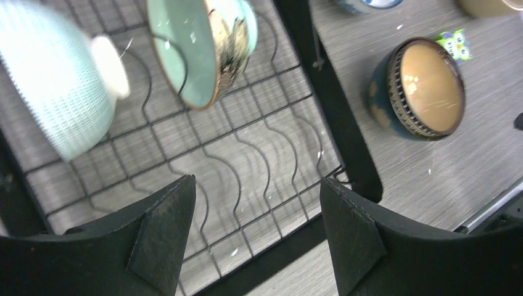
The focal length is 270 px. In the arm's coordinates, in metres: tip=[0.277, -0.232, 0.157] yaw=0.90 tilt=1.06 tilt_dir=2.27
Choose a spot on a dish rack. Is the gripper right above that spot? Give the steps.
Dish rack: at (275, 139)
Where the gripper would land: (213, 185)
Gap right in the picture: about 0.069 m
Gap up in the picture: about 0.053 m
Picture right, in the arm's axes = (cos(yaw), sin(yaw)) = (cos(0.90), sin(0.90)) = (0.622, 0.783)
Picture up, in the arm's axes = (-sin(yaw), cos(yaw)) = (-0.783, 0.622)
Move = gap right * picture right + gap up * picture up = 0.069 * (0.622, 0.783) + 0.053 * (-0.783, 0.622) = (0.001, 0.087) m
Target = tip + move = (0.277, -0.232) + (0.001, 0.087) = (0.278, -0.145) m
Length of the move = sqrt(0.001^2 + 0.087^2) = 0.087 m
Lined up (within 0.02 m)? 0.087 >= 0.02, so no
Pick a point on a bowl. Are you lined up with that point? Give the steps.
Bowl: at (416, 89)
Where the gripper would land: (213, 185)
Gap right in the picture: about 0.220 m
Gap up in the picture: about 0.109 m
Picture right, in the arm's axes = (cos(yaw), sin(yaw)) = (cos(0.90), sin(0.90)) = (0.622, 0.783)
Picture up, in the arm's axes = (-sin(yaw), cos(yaw)) = (-0.783, 0.622)
Move = gap right * picture right + gap up * picture up = 0.220 * (0.622, 0.783) + 0.109 * (-0.783, 0.622) = (0.051, 0.240) m
Target = tip + move = (0.277, -0.232) + (0.051, 0.240) = (0.328, 0.008) m
Length of the move = sqrt(0.051^2 + 0.240^2) = 0.245 m
Lined up (within 0.02 m)? 0.245 >= 0.02, so no
